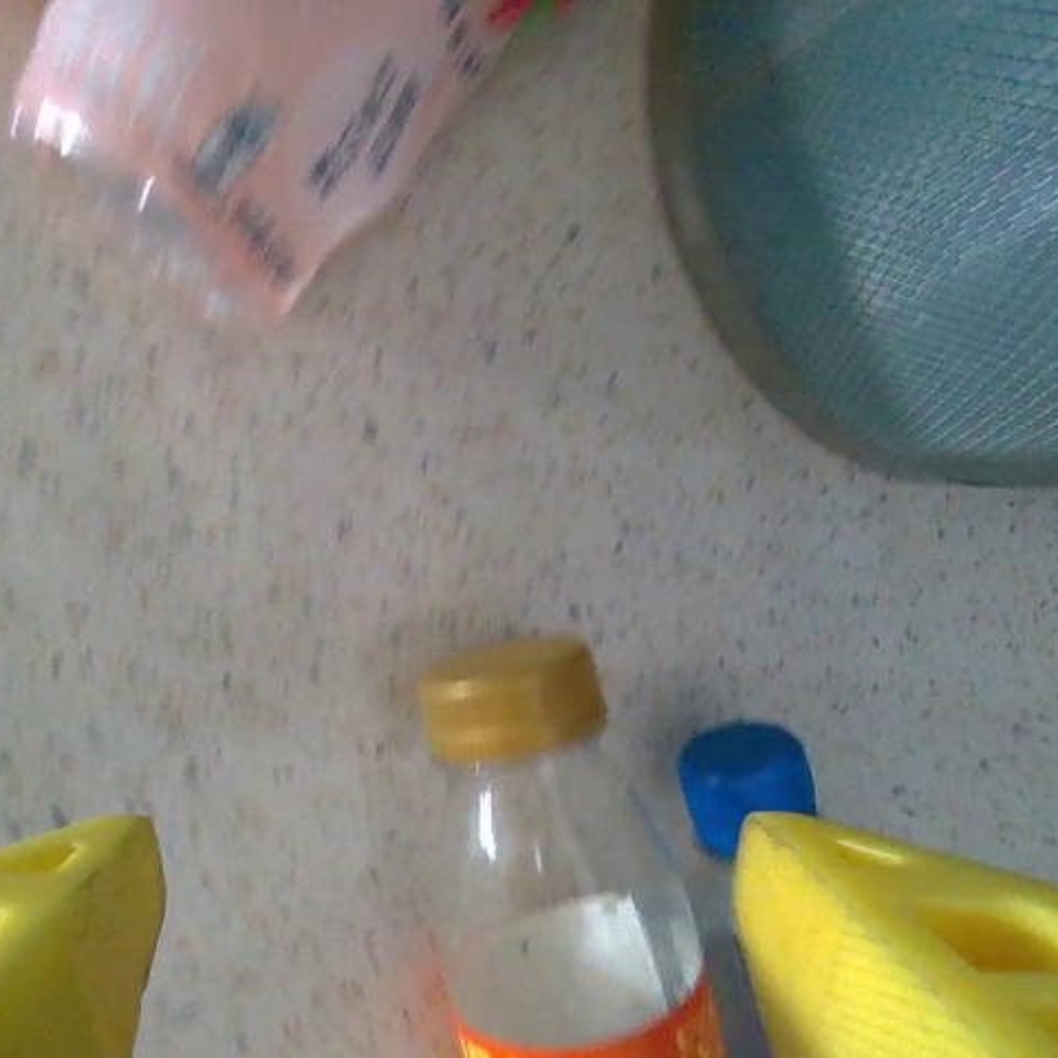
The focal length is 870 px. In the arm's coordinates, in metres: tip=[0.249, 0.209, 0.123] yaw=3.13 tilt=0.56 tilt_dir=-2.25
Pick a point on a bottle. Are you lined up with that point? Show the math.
Bottle: pixel (560, 915)
Spot straight below the gripper: (268, 679)
Gap right in the picture ~ 0.053 m
Gap up in the picture ~ -0.046 m
Picture right, in the arm's axes = (cos(yaw), sin(yaw)) = (cos(3.13), sin(3.13)) = (-1.000, 0.012)
Picture up, in the arm's axes = (-sin(yaw), cos(yaw)) = (-0.012, -1.000)
Move = gap right * picture right + gap up * picture up = 0.053 * (-1.000, 0.012) + (-0.046) * (-0.012, -1.000) = (-0.052, 0.047) m
Goal = tip + move = (0.249, 0.209) + (-0.052, 0.047) = (0.197, 0.256) m
Distance to move = sqrt((-0.052)**2 + 0.047**2) = 0.070 m
Lined up (within 0.02 m)? 0.070 >= 0.02, so no
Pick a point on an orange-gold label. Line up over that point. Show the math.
Orange-gold label: pixel (688, 1023)
Spot straight below the gripper: (268, 679)
Gap right in the picture ~ 0.074 m
Gap up in the picture ~ -0.067 m
Picture right, in the arm's axes = (cos(yaw), sin(yaw)) = (cos(3.13), sin(3.13)) = (-1.000, 0.012)
Picture up, in the arm's axes = (-sin(yaw), cos(yaw)) = (-0.012, -1.000)
Move = gap right * picture right + gap up * picture up = 0.074 * (-1.000, 0.012) + (-0.067) * (-0.012, -1.000) = (-0.073, 0.068) m
Goal = tip + move = (0.249, 0.209) + (-0.073, 0.068) = (0.176, 0.277) m
Distance to move = sqrt((-0.073)**2 + 0.068**2) = 0.100 m
Already lined up (within 0.02 m)? 0.100 >= 0.02, so no
